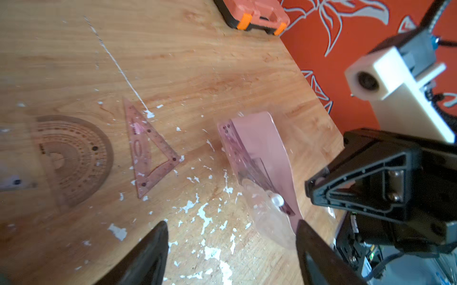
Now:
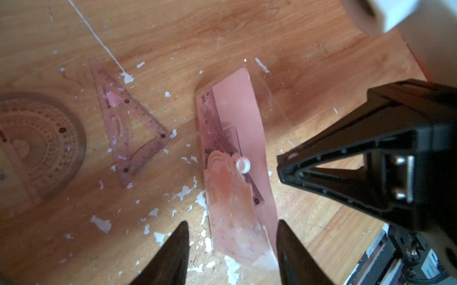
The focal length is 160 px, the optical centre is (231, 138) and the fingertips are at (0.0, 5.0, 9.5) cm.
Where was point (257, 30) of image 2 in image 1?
[239, 93]
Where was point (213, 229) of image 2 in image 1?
[210, 239]
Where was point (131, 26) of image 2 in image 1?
[155, 80]
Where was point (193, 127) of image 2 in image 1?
[196, 155]
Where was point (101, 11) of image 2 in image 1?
[134, 67]
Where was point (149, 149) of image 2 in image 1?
[163, 169]
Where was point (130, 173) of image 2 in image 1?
[147, 187]
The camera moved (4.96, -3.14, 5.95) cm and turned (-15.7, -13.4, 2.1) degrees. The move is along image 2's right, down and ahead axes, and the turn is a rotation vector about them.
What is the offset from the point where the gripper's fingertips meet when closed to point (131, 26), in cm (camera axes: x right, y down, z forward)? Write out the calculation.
Same point in image 1: (155, 80)
Lens distortion: small
With the camera's turn undone = (155, 80) rotated by (15.7, 13.4, -2.1) degrees = (187, 34)
Parallax in x = 187 − 131 = 56 px
Pixels from centre = 187 − 231 = -44 px
Depth = (focal length × move right − pixels from centre × move ahead) ÷ parallax = (160 × 4.96 − (-44) × 5.95) ÷ 56 = (793.6 − (-261.8)) ÷ 56 = 1055.4 ÷ 56 = 18.8 cm
Right of the camera ≈ -11.7 cm
Down from the camera ≈ -12.3 cm
From the fingertips = (right, down, depth) − fingertips = (-11.7, -12.3, 18.8) − (0.0, 5.0, 9.5) = (-11.7, -17.3, 9.3) cm
Would the fingertips close on that exact spot? no
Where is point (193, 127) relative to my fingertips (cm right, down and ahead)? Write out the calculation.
Same point in image 1: (196, 155)
Lens distortion: small
With the camera's turn undone = (196, 155) rotated by (15.7, 13.4, -2.1) degrees = (234, 111)
Parallax in x = 234 − 193 = 41 px
Pixels from centre = 234 − 231 = 3 px
Depth = (focal length × move right − pixels from centre × move ahead) ÷ parallax = (160 × 4.96 − 3 × 5.95) ÷ 41 = (793.6 − 17.85) ÷ 41 = 775.75 ÷ 41 = 18.9 cm
Right of the camera = (x − centre x) × depth ÷ focal length = (193 − 231) × 18.9 ÷ 160 = -4.5 cm
Down from the camera = (y − centre y) × depth ÷ focal length = (127 − 138) × 18.9 ÷ 160 = -1.3 cm
From the fingertips = (right, down, depth) − fingertips = (-4.5, -1.3, 18.9) − (0.0, 5.0, 9.5) = (-4.5, -6.3, 9.4) cm
Would the fingertips close on that exact spot? no
